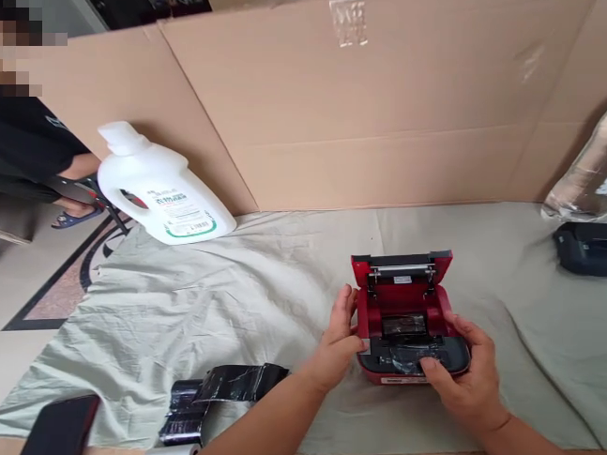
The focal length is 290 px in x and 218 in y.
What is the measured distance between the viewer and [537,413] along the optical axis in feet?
0.896

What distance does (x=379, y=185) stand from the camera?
0.656 m

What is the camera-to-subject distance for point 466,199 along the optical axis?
0.637 metres

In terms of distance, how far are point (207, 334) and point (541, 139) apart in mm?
718

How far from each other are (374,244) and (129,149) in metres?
0.460

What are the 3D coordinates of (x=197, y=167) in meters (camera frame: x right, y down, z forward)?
(-0.204, -0.149, 0.648)

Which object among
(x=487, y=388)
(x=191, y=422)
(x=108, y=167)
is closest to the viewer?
(x=487, y=388)

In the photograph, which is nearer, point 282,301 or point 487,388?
point 487,388

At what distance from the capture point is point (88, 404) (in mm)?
417

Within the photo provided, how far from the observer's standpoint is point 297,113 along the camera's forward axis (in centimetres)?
57.1

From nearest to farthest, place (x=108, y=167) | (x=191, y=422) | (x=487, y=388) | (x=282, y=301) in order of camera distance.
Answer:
(x=487, y=388) < (x=191, y=422) < (x=282, y=301) < (x=108, y=167)

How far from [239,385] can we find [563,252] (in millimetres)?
575

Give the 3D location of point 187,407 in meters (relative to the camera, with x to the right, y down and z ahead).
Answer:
(-0.154, 0.310, 0.360)

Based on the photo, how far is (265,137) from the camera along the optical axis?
0.613 metres

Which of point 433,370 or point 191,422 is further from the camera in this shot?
point 191,422

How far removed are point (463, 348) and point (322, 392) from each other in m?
0.167

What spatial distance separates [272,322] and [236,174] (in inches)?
16.43

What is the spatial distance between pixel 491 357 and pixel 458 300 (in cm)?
16.9

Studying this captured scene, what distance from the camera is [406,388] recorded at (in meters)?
0.330

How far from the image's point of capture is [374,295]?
393 mm

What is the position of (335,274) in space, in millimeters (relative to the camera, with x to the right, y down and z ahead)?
(59, 114, 527)

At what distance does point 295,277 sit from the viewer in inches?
21.14
